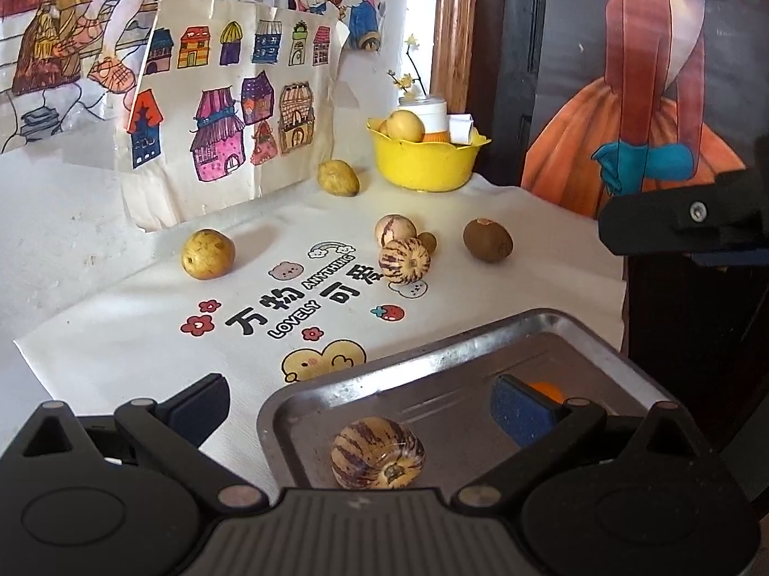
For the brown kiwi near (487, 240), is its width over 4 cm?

yes

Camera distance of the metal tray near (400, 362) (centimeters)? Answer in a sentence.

The distance between the lens and the metal tray near (400, 362) is 31.1 cm.

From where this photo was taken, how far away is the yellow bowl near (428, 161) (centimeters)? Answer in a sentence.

The estimated depth of the yellow bowl near (428, 161) from the camera is 62.9 cm.

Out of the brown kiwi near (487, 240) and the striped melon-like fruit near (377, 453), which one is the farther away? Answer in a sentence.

Of the pair the brown kiwi near (487, 240) and the striped melon-like fruit near (377, 453), the one farther out is the brown kiwi.

